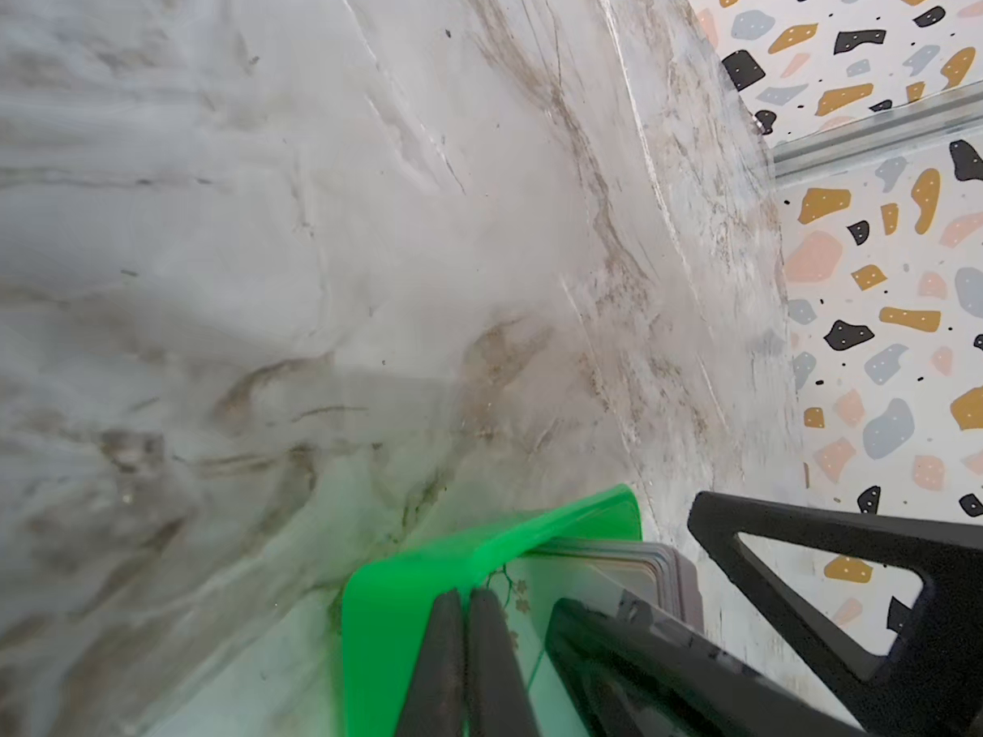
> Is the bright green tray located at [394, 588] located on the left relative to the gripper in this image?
yep
